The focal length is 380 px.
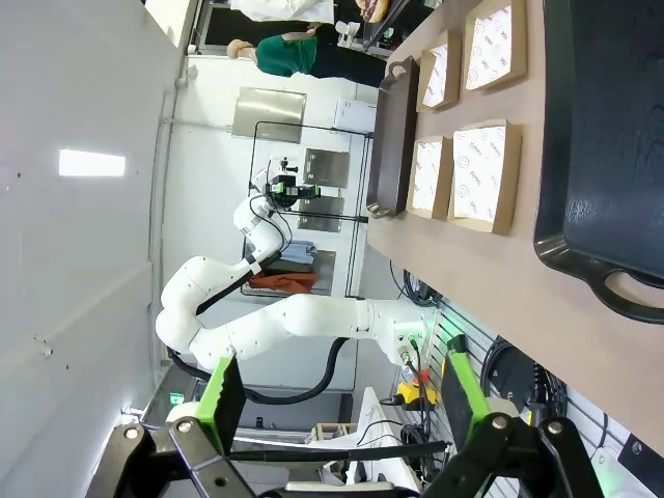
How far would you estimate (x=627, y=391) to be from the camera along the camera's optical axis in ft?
0.75

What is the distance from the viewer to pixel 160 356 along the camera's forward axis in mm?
4107

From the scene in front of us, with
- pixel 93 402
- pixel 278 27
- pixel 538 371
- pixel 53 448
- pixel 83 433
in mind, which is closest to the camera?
pixel 538 371

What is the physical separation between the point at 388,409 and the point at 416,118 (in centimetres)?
85.0

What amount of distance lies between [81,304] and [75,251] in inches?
16.03

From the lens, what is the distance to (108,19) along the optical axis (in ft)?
6.70

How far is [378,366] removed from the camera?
11.362 ft

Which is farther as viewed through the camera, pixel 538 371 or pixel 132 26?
pixel 132 26

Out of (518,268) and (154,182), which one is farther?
(154,182)

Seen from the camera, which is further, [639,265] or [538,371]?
[538,371]

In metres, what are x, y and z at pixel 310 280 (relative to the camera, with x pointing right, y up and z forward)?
(-0.295, -0.261, 4.210)

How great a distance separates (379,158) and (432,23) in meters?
0.43

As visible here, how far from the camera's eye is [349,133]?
4226mm

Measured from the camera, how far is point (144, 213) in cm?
351.4

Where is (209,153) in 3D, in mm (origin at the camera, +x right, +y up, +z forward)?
(-1469, 1197, 4048)

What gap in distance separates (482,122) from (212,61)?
443.3 cm

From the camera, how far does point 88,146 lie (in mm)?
2239

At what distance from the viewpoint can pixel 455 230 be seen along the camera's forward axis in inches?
22.86

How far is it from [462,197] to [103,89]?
2.88 metres

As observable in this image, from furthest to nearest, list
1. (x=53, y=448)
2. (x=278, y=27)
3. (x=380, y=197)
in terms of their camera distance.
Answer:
1. (x=278, y=27)
2. (x=53, y=448)
3. (x=380, y=197)

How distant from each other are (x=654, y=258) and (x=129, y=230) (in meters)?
3.70

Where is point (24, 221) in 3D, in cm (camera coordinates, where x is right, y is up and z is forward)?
(-176.0, 20.2, 159.3)

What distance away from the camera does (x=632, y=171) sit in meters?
0.24
